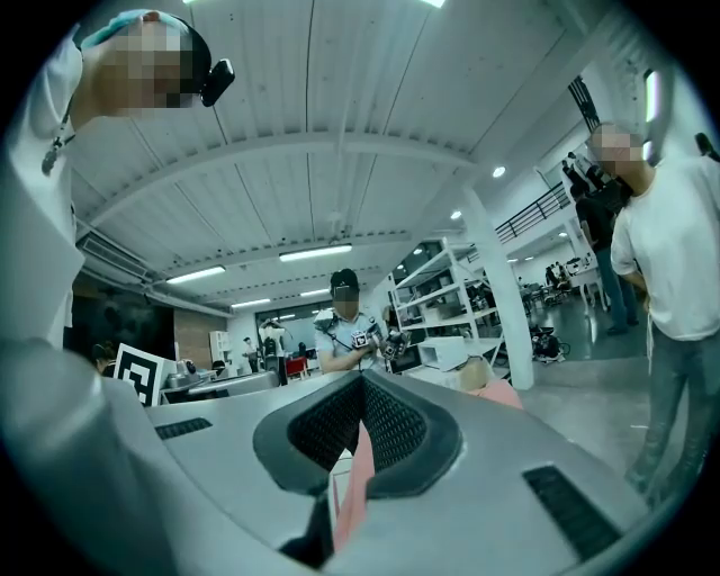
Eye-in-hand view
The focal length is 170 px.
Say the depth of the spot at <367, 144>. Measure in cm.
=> 121.1 cm
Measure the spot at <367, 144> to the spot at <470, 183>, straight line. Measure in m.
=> 1.505 m
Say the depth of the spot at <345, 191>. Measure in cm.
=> 197.8 cm
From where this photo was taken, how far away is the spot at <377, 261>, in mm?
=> 4604 mm
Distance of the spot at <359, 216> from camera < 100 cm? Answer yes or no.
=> no
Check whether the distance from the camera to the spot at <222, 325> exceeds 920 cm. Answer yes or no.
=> no
